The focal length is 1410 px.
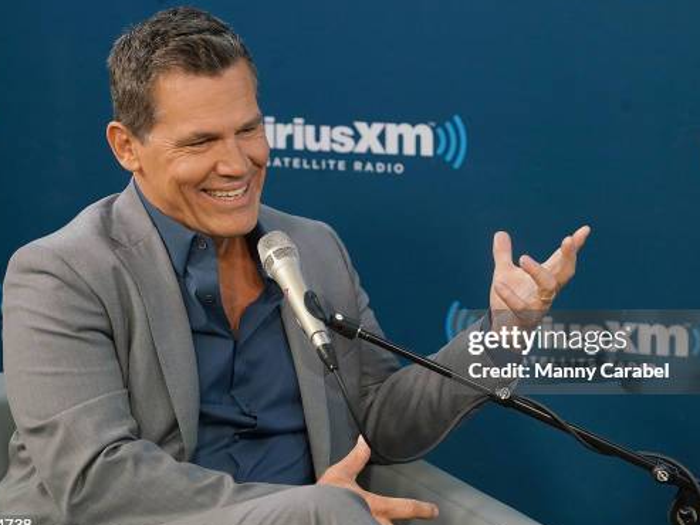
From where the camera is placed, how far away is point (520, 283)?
266 centimetres

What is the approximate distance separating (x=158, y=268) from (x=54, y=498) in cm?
48

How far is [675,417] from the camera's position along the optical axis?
147 inches

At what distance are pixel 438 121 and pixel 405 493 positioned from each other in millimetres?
1173

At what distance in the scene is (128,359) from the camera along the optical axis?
2745mm

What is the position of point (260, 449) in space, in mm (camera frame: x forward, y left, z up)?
(2876, 181, -379)

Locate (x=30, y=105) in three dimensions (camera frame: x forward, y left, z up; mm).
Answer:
(4076, 917, 450)

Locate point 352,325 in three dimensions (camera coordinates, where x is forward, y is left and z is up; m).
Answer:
(2.27, 0.00, -0.10)

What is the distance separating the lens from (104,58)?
4.02 metres

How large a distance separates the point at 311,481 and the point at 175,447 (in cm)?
33

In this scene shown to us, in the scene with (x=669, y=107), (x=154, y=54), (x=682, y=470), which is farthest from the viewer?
(x=669, y=107)

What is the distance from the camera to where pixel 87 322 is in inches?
105

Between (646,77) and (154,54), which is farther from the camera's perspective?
(646,77)

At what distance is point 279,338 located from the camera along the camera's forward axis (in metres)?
2.94

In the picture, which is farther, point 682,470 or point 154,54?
point 154,54

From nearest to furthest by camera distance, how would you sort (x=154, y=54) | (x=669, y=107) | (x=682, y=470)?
(x=682, y=470), (x=154, y=54), (x=669, y=107)

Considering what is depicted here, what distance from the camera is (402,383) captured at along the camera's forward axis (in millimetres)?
3017

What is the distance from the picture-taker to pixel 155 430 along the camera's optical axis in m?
2.74

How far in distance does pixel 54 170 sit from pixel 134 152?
1.29 meters

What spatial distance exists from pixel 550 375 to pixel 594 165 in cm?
89

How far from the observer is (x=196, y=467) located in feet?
8.59

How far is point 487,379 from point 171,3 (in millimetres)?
1668
